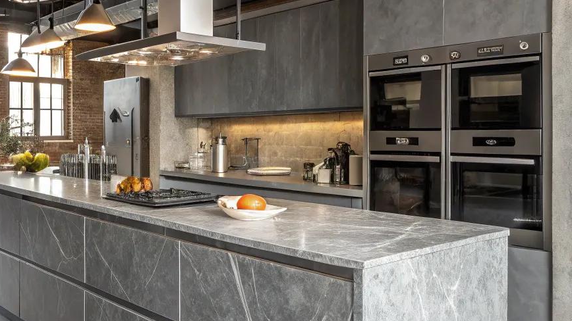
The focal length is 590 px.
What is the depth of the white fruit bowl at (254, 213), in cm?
275.8
